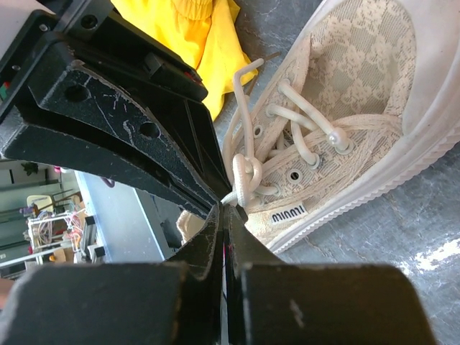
Along the gripper's pointing direction, the shoe at (312, 139) lies ahead of the fingertips by 29 mm.
Centering the tool tip on the shoe at (312, 139) calls for a sideways translation of 46 mm right.
